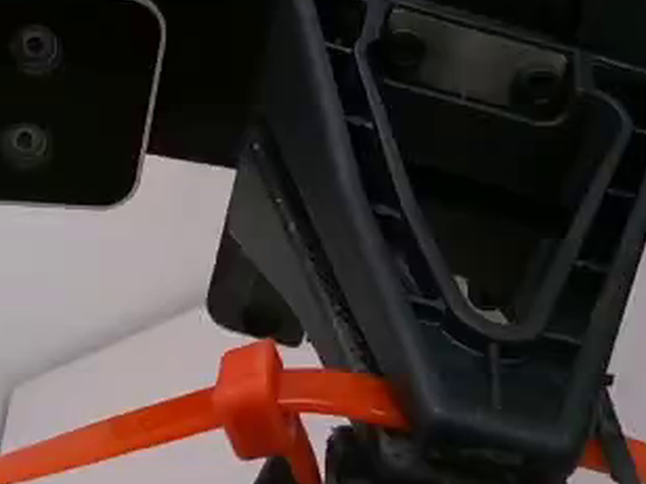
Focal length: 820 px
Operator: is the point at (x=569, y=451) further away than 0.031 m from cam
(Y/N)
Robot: Y
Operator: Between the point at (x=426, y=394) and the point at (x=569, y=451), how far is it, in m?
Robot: Somewhere around 0.013 m.
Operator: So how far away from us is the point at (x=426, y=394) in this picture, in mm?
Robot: The point at (x=426, y=394) sits about 75 mm away.
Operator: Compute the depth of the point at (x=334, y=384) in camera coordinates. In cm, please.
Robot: Depth: 8.0 cm.
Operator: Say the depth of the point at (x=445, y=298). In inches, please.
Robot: Approximately 3.3 in.
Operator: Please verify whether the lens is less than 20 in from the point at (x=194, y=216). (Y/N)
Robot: N
